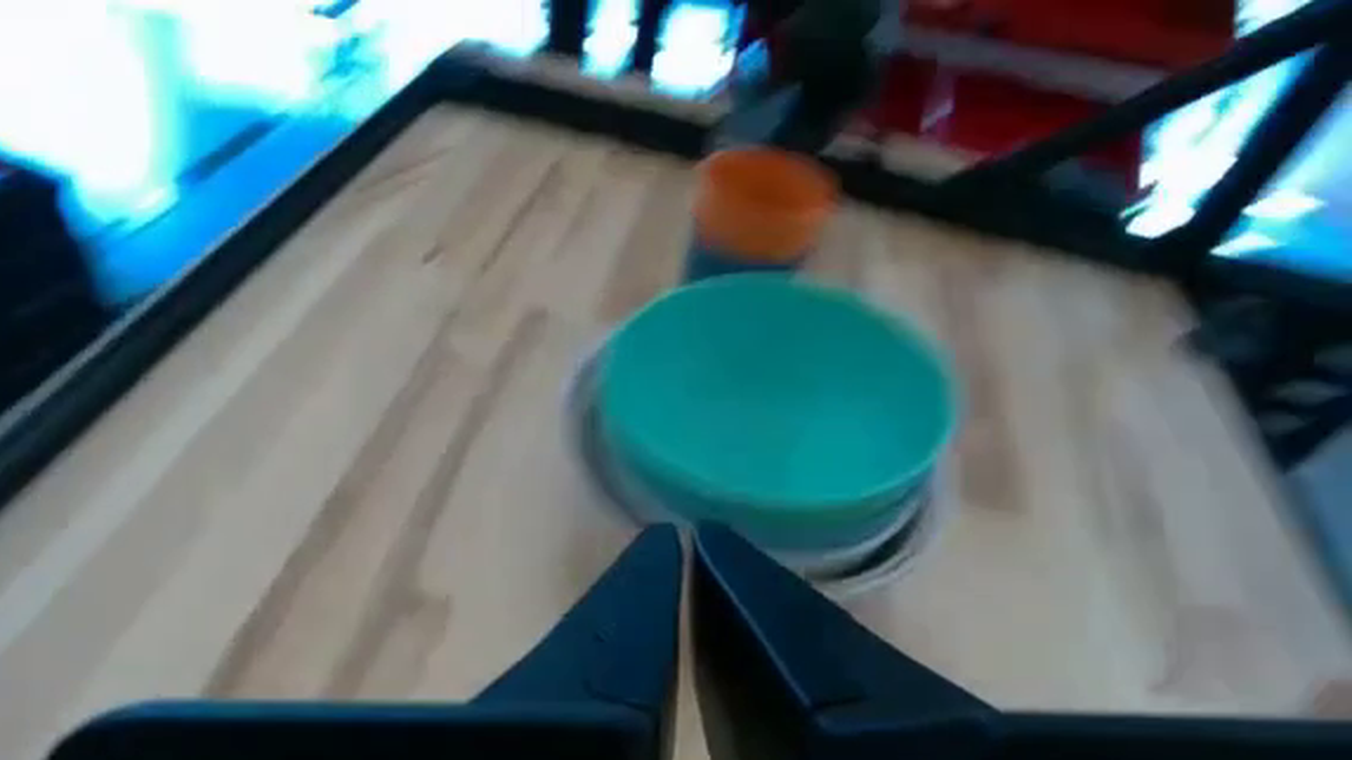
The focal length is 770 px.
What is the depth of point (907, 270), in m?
0.666
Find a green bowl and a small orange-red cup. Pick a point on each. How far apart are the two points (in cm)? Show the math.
Green bowl: pixel (777, 390), depth: about 37.7 cm
Small orange-red cup: pixel (768, 192), depth: about 46.6 cm
Offset in the image plane: about 12.7 cm
Depth offset = 46.6 - 37.7 = 8.9 cm
Total distance = sqrt(offset in the image plane^2 + depth offset^2) = sqrt(12.7^2 + 8.9^2) = 15.5 cm
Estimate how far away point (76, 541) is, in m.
0.377
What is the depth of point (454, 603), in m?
0.382
